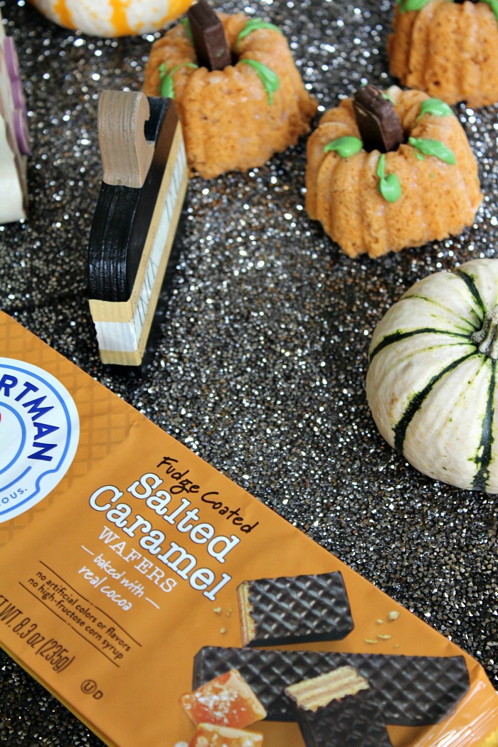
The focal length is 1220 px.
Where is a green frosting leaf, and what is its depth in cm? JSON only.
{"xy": [388, 182], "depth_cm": 44.8}
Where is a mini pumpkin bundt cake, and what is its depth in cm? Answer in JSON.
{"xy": [390, 173], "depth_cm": 44.9}
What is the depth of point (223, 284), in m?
0.476
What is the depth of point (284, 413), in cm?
44.4
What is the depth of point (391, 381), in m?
0.410
